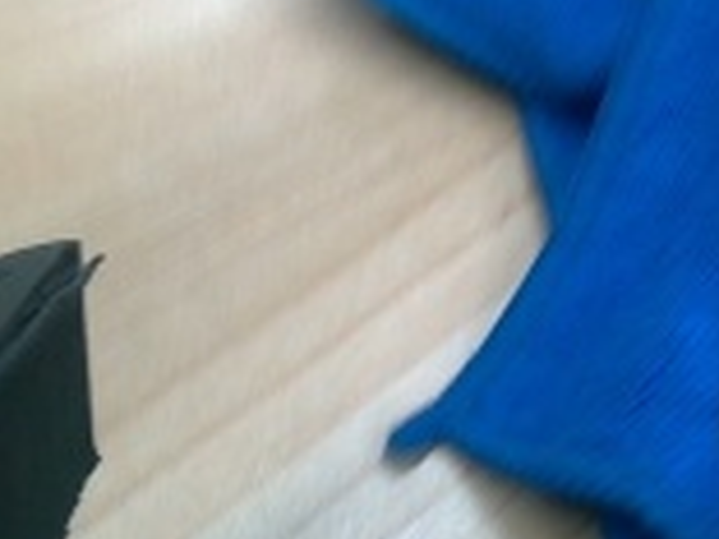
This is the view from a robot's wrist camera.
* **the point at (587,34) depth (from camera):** 18 cm
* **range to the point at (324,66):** 20 cm
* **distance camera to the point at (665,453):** 15 cm
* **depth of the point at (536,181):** 19 cm
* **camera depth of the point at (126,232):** 17 cm
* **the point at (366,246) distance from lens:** 17 cm
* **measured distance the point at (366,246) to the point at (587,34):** 6 cm
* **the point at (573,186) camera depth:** 17 cm
